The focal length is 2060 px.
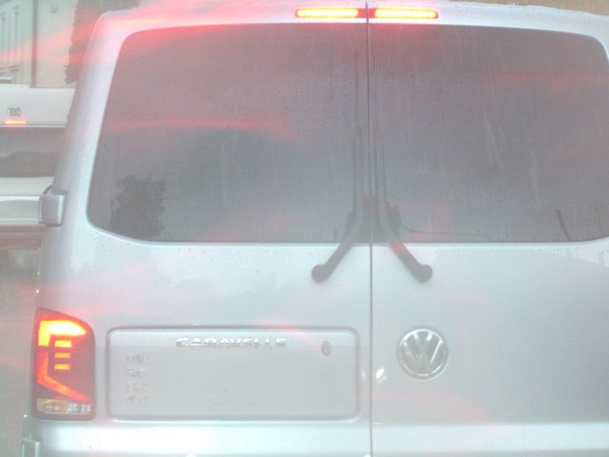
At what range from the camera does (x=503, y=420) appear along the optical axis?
209 inches

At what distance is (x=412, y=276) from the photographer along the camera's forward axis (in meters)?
5.25

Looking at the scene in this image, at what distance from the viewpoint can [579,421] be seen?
5.29 m

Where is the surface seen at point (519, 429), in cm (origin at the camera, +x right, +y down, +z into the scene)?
(55, 51, 531)

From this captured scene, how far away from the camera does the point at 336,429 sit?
5268mm

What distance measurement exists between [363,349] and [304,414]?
222mm

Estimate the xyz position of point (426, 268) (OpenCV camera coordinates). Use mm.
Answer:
(314, 103, 5282)

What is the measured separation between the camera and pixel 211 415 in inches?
208

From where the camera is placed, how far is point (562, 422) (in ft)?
17.4

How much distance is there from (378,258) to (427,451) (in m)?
0.51

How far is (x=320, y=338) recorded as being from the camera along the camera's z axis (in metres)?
5.26

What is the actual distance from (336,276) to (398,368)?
281mm

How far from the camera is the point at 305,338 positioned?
526cm

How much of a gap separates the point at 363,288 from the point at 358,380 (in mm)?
250

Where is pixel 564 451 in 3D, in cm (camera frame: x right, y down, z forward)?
(67, 57, 529)

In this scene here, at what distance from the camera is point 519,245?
5300mm

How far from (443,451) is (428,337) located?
29 centimetres
